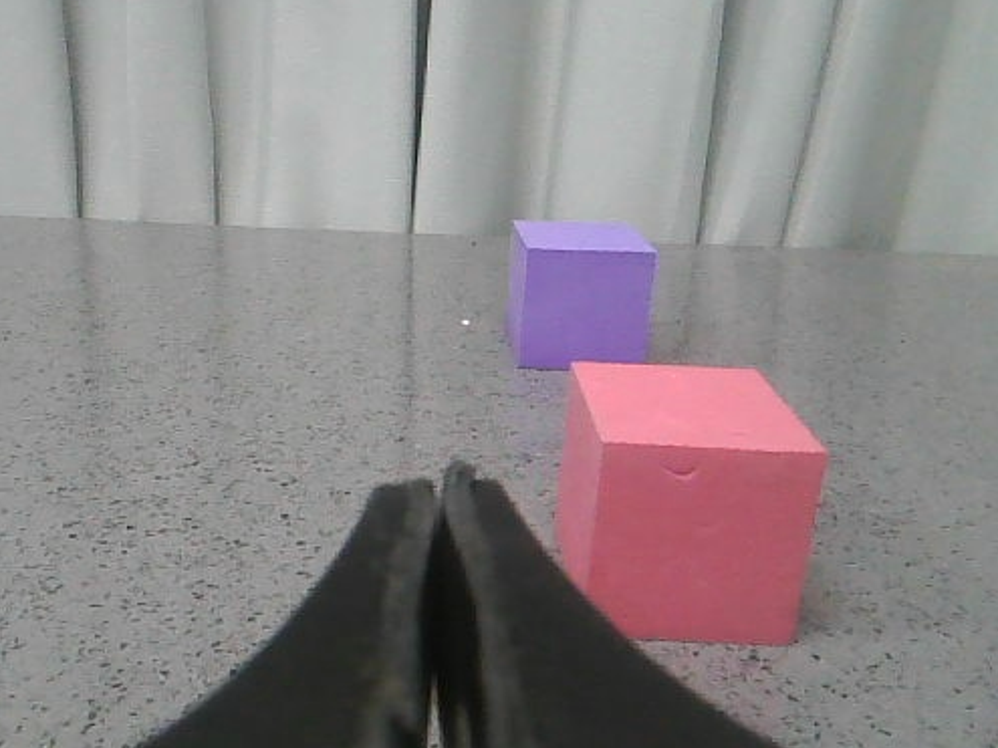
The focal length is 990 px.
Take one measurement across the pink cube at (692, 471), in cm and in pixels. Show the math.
Real size ≈ 8.1 cm
Edge pixels: (680, 639), (700, 368)
Apparent size = √((700 − 680)² + (639 − 368)²) = 272 px
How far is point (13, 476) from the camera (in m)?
0.354
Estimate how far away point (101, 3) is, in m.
0.698
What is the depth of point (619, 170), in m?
0.716
